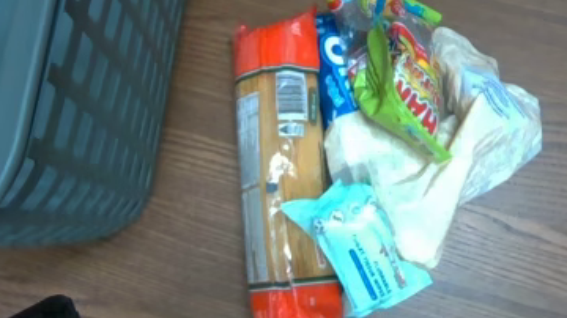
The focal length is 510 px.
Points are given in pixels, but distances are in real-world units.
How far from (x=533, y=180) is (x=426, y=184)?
12.0 cm

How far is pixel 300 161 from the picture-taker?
42.9cm

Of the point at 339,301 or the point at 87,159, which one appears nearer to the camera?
the point at 87,159

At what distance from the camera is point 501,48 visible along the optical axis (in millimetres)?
479

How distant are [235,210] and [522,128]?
263mm

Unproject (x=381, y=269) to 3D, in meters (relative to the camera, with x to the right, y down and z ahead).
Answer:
(0.078, 0.087, 0.398)

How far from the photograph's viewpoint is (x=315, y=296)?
15.84 inches

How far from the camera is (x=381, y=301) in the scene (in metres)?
0.402

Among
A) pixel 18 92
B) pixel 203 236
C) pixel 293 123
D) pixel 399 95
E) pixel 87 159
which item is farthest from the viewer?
pixel 203 236

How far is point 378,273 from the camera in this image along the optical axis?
39.8 cm

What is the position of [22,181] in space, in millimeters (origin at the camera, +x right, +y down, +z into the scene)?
(-120, 10, 253)

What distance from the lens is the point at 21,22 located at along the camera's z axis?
23.4 centimetres

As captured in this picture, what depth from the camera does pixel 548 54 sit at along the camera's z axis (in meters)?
0.473

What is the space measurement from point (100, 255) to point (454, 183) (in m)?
0.313

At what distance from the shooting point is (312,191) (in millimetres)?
430

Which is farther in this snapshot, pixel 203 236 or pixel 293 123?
pixel 203 236

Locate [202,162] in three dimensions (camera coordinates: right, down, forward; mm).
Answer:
(-72, 3, 482)

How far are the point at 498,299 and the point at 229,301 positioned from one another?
233 millimetres

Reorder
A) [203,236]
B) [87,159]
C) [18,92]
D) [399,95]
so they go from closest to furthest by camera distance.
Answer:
[18,92] → [87,159] → [399,95] → [203,236]

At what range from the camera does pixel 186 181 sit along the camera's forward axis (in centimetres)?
47.9

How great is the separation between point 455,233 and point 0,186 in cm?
35.2

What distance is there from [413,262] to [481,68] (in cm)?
17.9

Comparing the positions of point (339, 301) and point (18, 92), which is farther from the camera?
point (339, 301)
